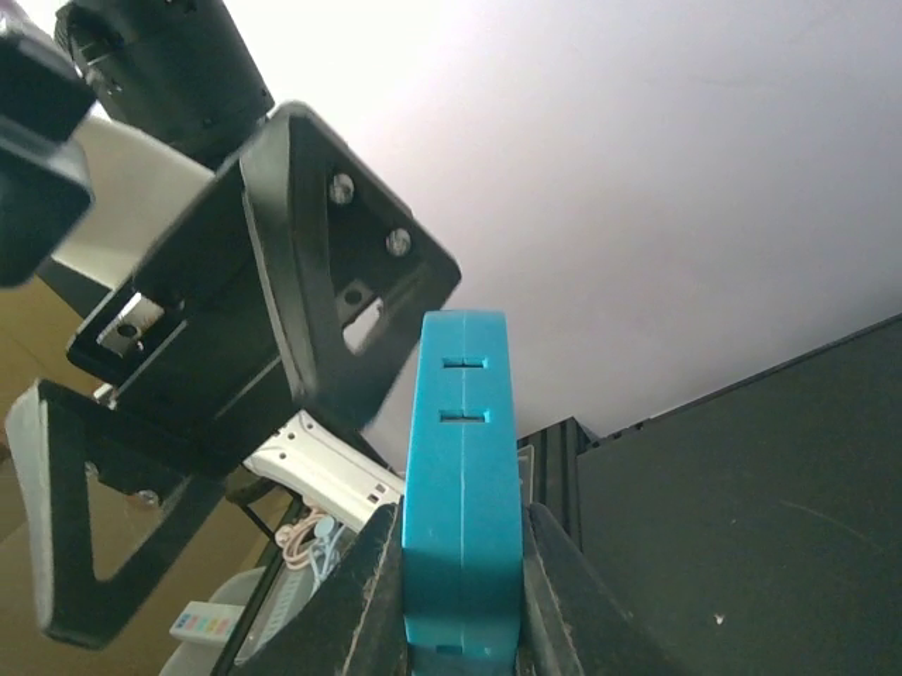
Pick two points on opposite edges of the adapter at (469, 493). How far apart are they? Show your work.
Real size ~ 1.6 cm
Endpoints: (405, 493), (519, 493)
Apparent size = 519 - 405 = 114 px
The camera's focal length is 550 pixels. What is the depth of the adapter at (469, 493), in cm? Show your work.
Depth = focal length * real size / apparent size = 550 * 1.6 / 114 = 7.7 cm
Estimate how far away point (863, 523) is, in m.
0.40
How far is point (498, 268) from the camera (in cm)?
66.3
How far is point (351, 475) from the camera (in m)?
0.45
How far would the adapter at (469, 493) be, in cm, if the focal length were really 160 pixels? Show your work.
Depth = focal length * real size / apparent size = 160 * 1.6 / 114 = 2.2 cm
